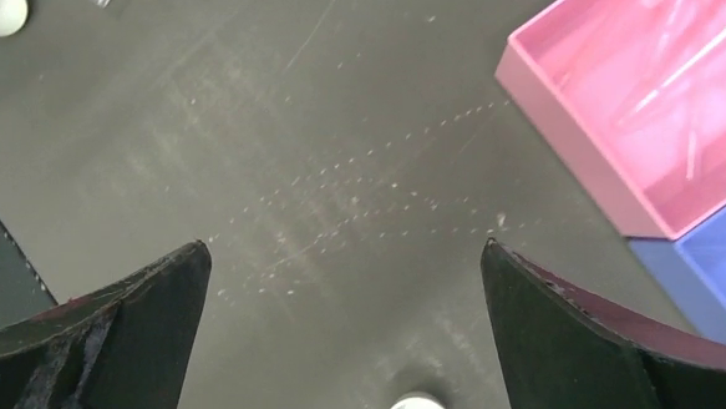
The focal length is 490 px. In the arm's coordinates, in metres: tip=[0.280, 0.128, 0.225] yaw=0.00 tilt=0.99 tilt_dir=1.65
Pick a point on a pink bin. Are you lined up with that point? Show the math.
Pink bin: at (633, 72)
Spot straight below the gripper: (382, 248)
Offset right in the picture ~ 0.180 m
Offset up in the picture ~ 0.125 m
Picture right, in the arm's axes = (cos(yaw), sin(yaw)) = (cos(0.00), sin(0.00)) = (1.000, 0.000)
Picture up, in the arm's axes = (-sin(yaw), cos(yaw)) = (0.000, 1.000)
Move = offset right * picture right + offset up * picture up = 0.180 * (1.000, 0.000) + 0.125 * (0.000, 1.000) = (0.180, 0.125) m
Target = tip + move = (0.280, 0.128) + (0.180, 0.125) = (0.460, 0.253) m
Distance to move = sqrt(0.180**2 + 0.125**2) = 0.219 m
Lined up (within 0.02 m)? 0.219 >= 0.02, so no
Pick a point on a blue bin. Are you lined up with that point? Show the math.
Blue bin: at (724, 264)
Spot straight below the gripper: (382, 248)
Offset right in the picture ~ 0.233 m
Offset up in the picture ~ -0.010 m
Picture right, in the arm's axes = (cos(yaw), sin(yaw)) = (cos(0.00), sin(0.00)) = (1.000, 0.000)
Picture up, in the arm's axes = (-sin(yaw), cos(yaw)) = (0.000, 1.000)
Move = offset right * picture right + offset up * picture up = 0.233 * (1.000, 0.000) + (-0.010) * (0.000, 1.000) = (0.233, -0.010) m
Target = tip + move = (0.280, 0.128) + (0.233, -0.010) = (0.513, 0.118) m
Distance to move = sqrt(0.233**2 + (-0.010)**2) = 0.233 m
Lined up (within 0.02 m)? 0.233 >= 0.02, so no
